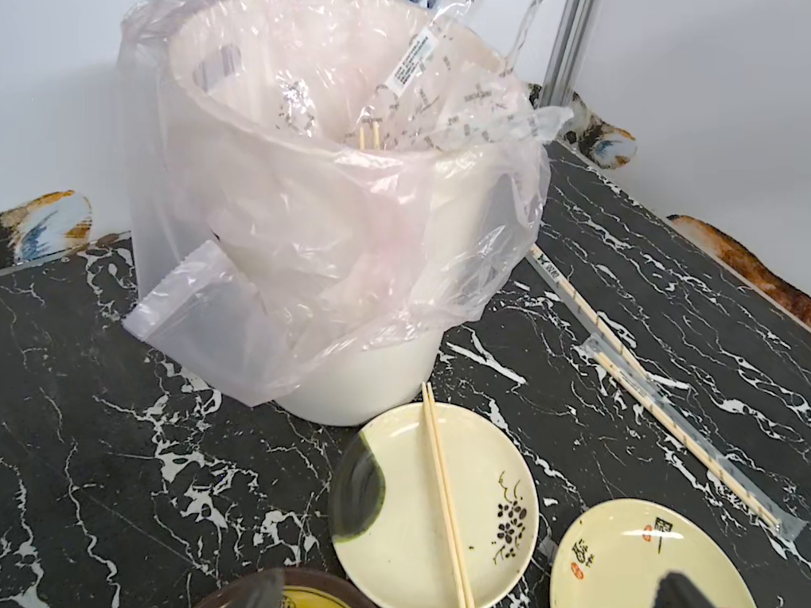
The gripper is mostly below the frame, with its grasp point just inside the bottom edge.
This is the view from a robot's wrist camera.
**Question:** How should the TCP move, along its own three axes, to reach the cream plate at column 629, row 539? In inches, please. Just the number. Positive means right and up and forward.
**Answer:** 4.6, -9.5, 8.6

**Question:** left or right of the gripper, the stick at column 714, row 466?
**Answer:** right

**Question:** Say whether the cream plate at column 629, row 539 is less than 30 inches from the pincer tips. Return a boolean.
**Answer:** True

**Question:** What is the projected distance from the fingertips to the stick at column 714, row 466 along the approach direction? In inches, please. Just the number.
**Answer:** 11.4

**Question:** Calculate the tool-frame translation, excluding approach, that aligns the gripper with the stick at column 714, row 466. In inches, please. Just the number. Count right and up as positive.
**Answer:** 8.2, -9.4

